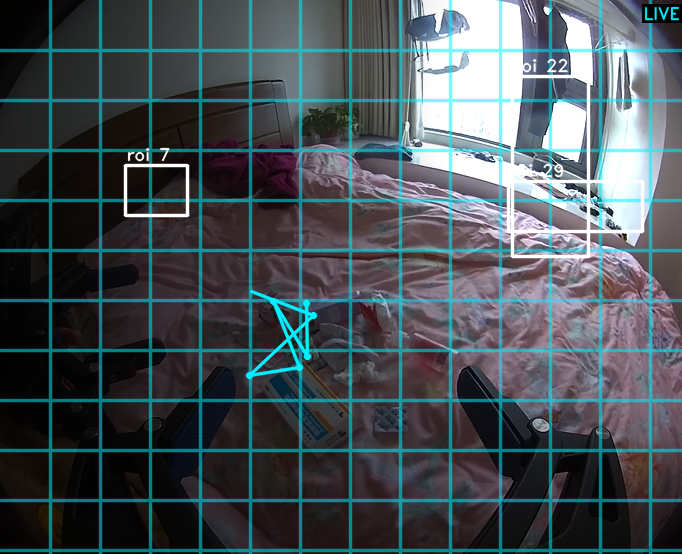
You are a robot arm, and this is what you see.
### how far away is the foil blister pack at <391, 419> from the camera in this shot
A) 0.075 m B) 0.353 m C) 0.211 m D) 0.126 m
B

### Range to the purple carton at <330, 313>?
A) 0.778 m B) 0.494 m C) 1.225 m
B

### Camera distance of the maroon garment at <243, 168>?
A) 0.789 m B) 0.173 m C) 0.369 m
A

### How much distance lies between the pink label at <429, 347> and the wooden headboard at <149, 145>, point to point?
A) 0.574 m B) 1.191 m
B

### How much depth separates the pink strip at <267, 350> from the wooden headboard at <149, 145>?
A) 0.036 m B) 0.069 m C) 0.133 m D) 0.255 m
D

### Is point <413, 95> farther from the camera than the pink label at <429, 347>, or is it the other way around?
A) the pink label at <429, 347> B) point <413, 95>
B

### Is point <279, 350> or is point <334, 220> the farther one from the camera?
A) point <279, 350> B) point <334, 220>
B

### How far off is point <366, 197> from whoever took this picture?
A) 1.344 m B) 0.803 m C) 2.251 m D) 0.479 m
B

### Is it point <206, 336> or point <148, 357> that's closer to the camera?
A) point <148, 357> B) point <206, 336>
A

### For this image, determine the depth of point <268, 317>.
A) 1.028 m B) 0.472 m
B

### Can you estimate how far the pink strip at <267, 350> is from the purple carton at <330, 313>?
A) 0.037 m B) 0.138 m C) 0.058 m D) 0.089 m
B

